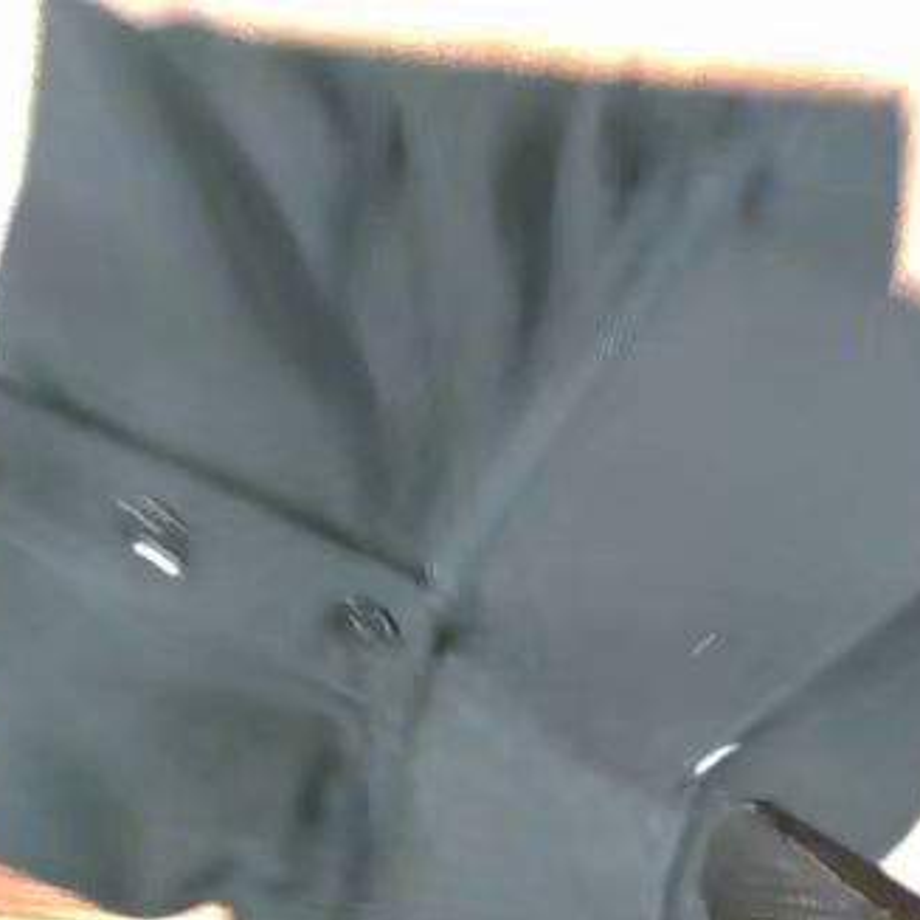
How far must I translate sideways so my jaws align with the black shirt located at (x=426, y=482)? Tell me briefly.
1.4 cm right to line up with the black shirt.
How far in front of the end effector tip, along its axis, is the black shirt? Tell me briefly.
Approx. 11.4 cm.
